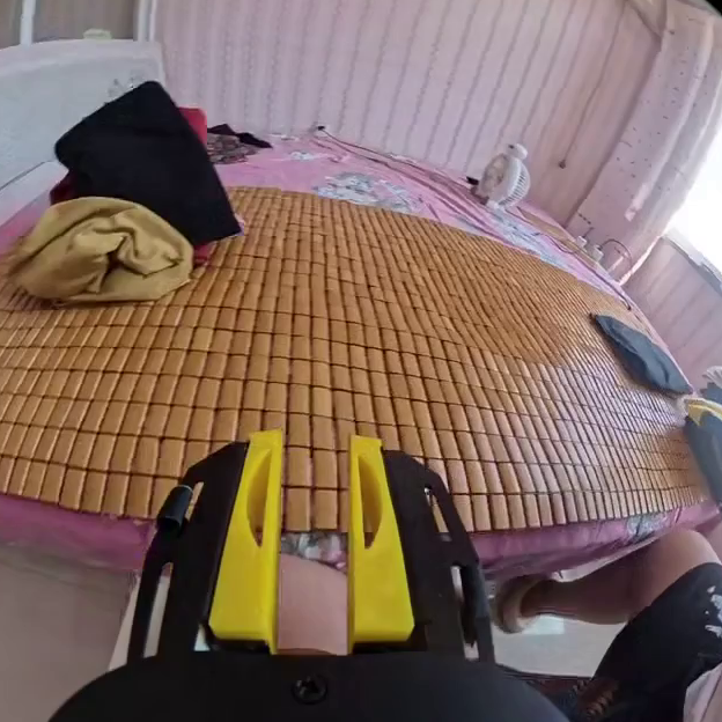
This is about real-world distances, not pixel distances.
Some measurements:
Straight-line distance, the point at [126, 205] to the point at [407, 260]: 51.4 centimetres.
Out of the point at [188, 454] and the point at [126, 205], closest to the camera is the point at [188, 454].
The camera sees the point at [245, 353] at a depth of 37.4 centimetres.
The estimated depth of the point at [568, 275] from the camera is 103.1 centimetres.
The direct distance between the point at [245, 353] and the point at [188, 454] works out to 14.5 centimetres.
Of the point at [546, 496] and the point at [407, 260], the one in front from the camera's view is the point at [546, 496].
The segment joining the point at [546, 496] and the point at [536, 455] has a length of 5.9 centimetres.
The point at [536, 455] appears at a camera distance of 38.8 centimetres.
